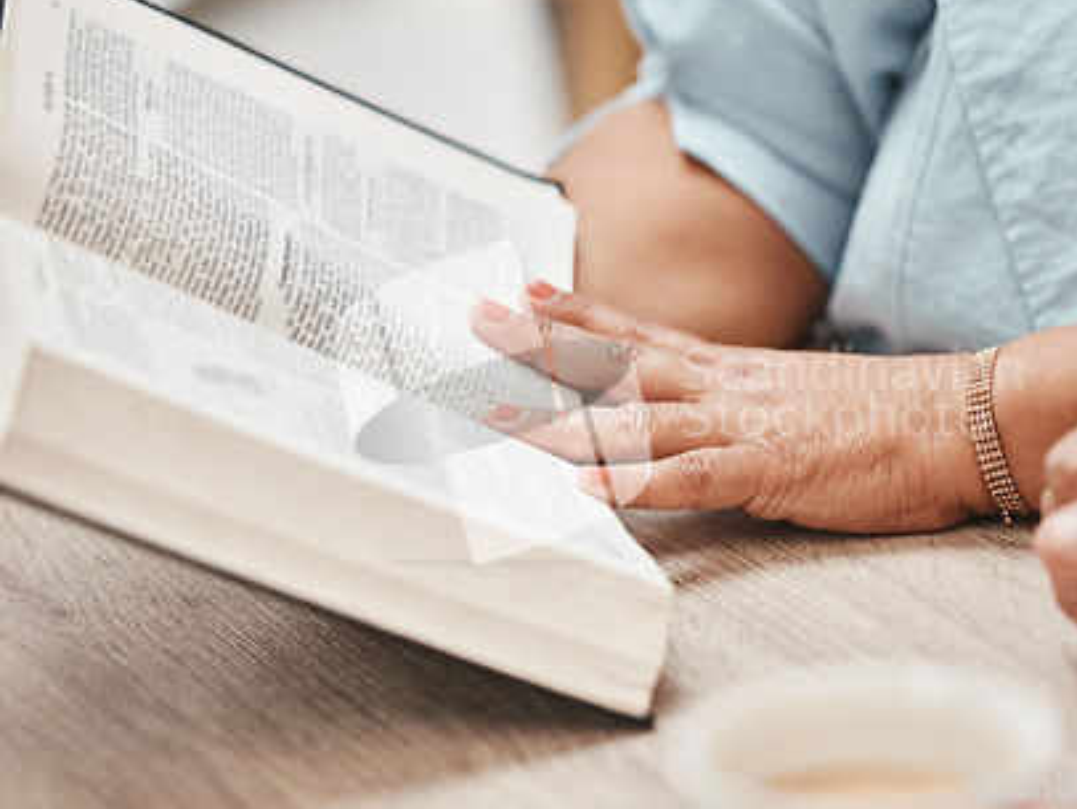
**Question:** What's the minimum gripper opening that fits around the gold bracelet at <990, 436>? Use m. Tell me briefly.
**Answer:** Maybe 0.009 metres.

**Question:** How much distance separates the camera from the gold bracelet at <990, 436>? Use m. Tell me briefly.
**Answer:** About 0.733 metres.

